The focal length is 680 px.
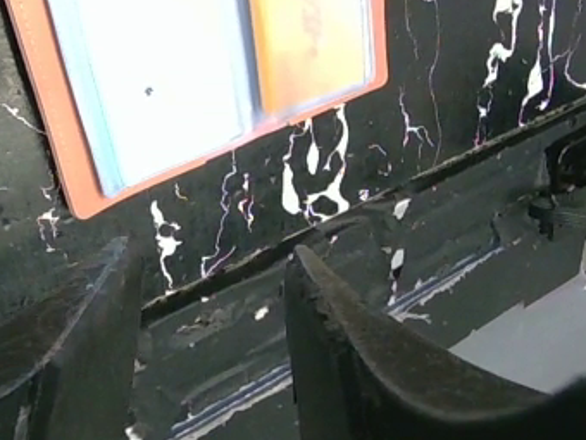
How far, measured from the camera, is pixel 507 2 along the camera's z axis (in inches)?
14.02

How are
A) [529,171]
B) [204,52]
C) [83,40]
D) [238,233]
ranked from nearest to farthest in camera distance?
[83,40], [204,52], [238,233], [529,171]

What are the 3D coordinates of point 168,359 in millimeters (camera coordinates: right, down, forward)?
(-56, 62, 303)

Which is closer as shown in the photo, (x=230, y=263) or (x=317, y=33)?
(x=317, y=33)

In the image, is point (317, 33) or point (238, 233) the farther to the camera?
point (238, 233)

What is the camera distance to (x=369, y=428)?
0.066 meters

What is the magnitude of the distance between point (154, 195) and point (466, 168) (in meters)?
0.199

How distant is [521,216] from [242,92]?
0.246 meters

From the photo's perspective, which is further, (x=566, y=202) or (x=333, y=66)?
(x=566, y=202)

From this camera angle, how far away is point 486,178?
404 mm

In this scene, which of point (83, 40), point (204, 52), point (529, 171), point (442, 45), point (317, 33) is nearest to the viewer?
point (83, 40)

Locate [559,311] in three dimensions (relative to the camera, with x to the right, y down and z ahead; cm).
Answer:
(19.2, 6.5, 51.9)

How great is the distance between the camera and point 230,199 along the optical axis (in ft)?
0.945

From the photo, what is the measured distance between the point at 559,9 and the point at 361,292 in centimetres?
19.4

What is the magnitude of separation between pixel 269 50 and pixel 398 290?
0.584 ft

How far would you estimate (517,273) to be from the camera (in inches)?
18.07

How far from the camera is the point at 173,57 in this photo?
0.780ft

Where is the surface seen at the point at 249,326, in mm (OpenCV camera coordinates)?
(-21, 50, 327)

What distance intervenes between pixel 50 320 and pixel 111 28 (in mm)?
151

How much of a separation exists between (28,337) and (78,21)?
0.153m

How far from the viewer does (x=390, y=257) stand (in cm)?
37.4

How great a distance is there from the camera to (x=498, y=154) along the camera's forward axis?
1.323 feet

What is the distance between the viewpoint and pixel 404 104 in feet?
1.098
